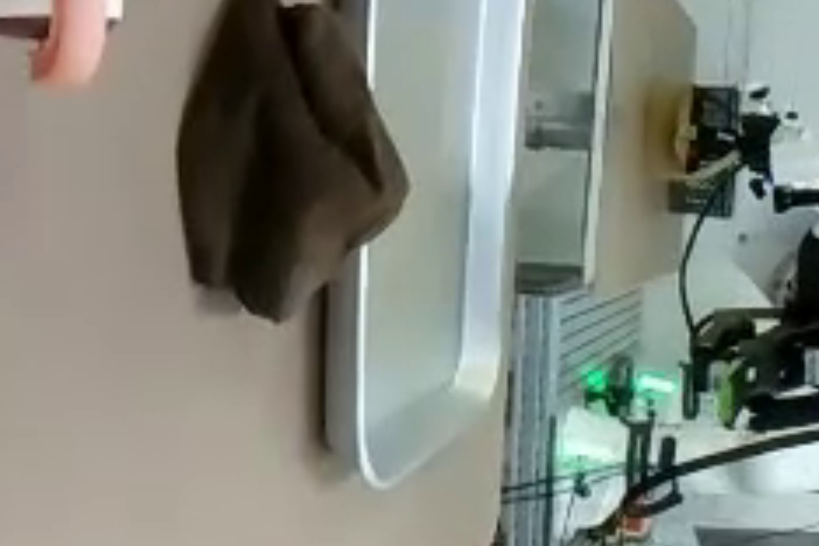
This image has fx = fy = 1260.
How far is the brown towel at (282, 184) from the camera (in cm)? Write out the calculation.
True size ~ 12.5 cm
Edge pixels: (239, 300), (341, 28)
Size in the image = sqrt((341 - 239)**2 + (300 - 28)**2) = 290 px
Distance from the camera = focal length * true size / size in the image = 1260 * 12.5 / 290 = 54.3 cm
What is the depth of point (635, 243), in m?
2.480
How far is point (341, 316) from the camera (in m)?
0.656
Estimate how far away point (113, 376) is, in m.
0.455
